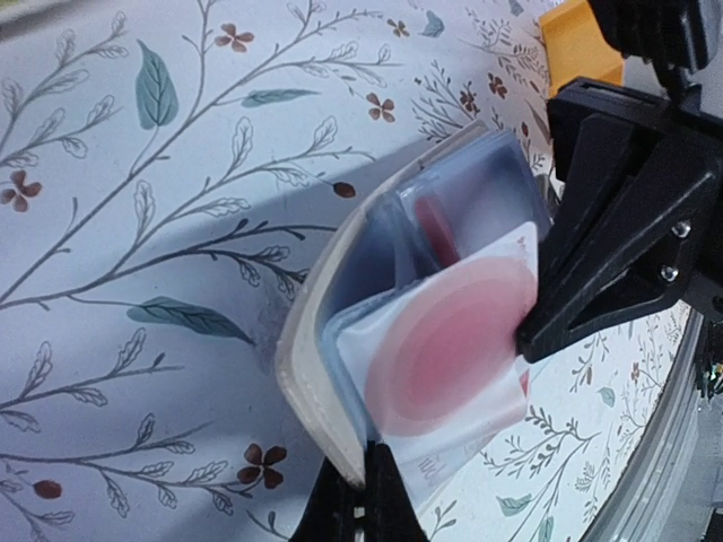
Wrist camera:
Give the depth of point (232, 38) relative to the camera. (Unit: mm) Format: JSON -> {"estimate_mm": 115}
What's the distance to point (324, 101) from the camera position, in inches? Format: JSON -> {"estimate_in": 5.1}
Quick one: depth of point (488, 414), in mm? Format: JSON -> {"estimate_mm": 109}
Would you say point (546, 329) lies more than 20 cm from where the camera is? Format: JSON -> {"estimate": false}
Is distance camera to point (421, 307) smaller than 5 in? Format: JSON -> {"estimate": true}
